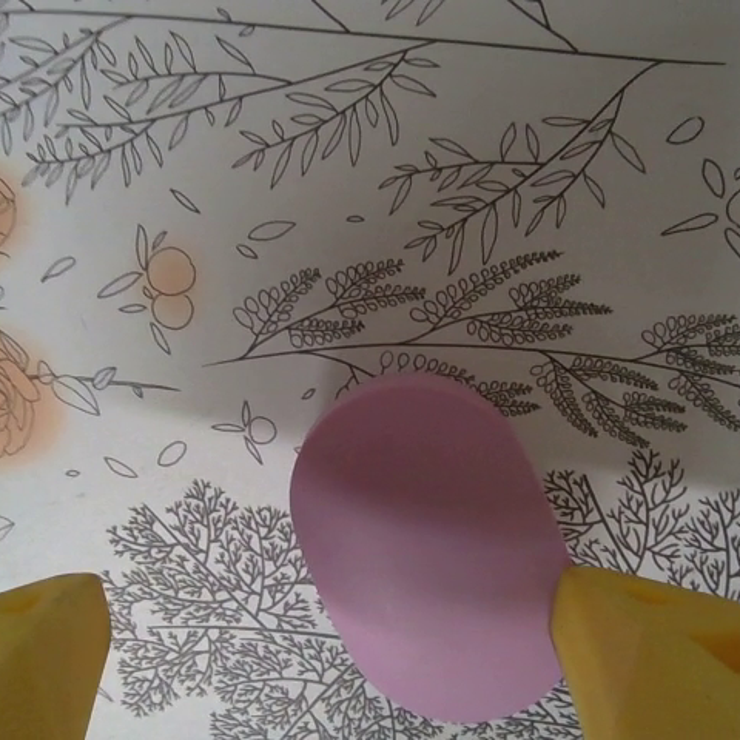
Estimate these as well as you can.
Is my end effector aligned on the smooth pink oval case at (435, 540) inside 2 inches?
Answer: Yes
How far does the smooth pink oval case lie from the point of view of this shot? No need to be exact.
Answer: Roughly 4 inches
